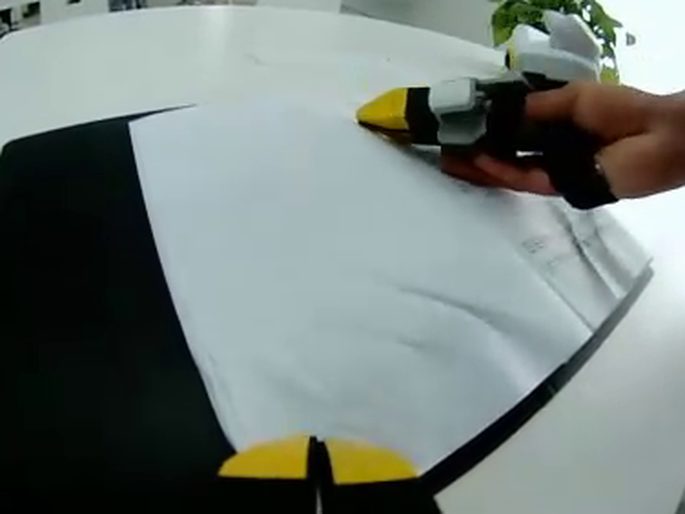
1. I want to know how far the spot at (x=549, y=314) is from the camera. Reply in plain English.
Somewhere near 18.8 centimetres.
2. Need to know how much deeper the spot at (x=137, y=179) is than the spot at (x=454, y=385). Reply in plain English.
Around 5.9 centimetres deeper.
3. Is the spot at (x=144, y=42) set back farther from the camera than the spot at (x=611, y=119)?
yes
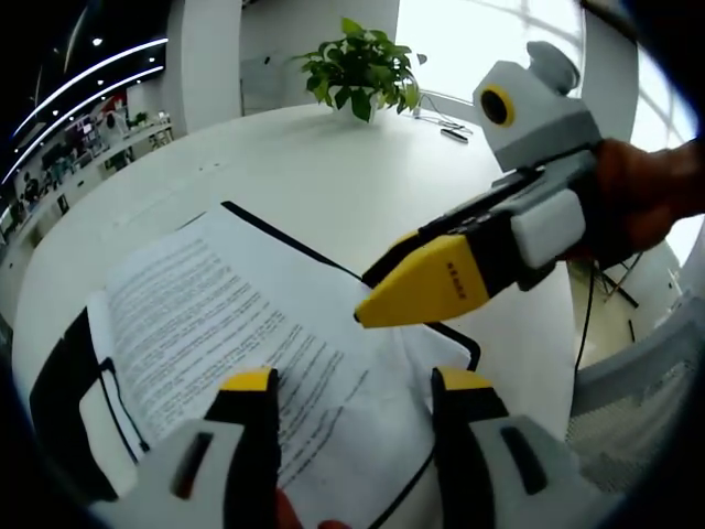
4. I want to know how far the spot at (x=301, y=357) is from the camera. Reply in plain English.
Somewhere near 12.6 centimetres.
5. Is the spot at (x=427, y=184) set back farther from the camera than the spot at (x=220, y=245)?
yes
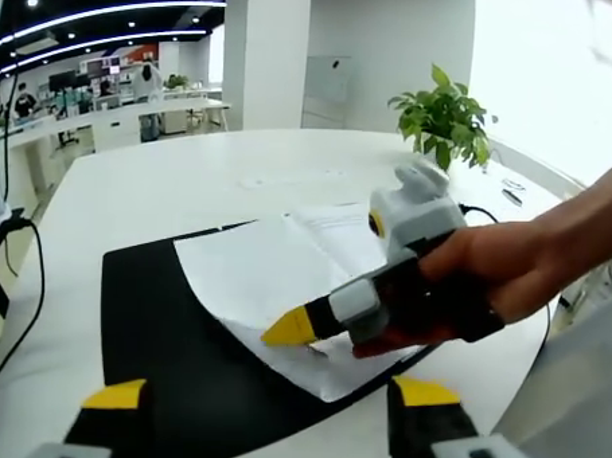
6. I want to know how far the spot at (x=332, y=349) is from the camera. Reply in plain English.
Somewhere near 25.4 centimetres.
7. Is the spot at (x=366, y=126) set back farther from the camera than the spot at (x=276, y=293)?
yes
